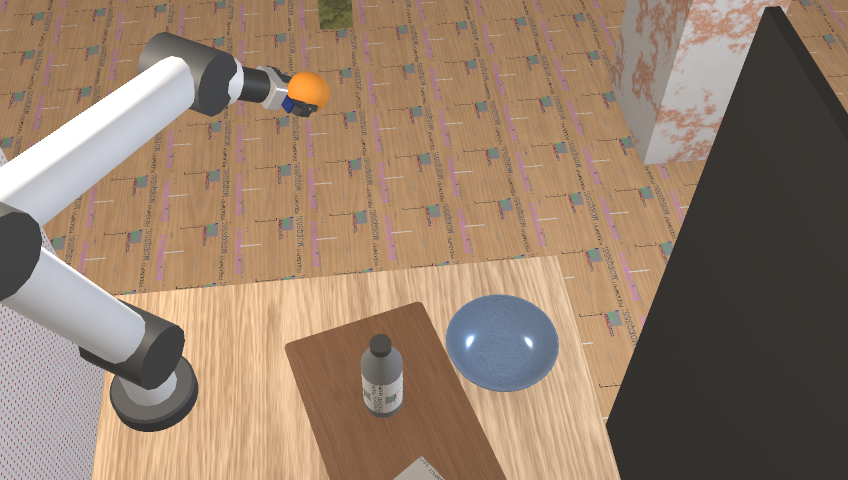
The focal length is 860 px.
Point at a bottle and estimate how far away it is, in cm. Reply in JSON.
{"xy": [382, 377], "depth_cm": 118.9}
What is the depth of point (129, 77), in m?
2.82
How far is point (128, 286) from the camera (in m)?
2.29
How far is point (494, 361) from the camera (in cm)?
133.8
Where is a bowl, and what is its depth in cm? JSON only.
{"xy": [502, 343], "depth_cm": 135.8}
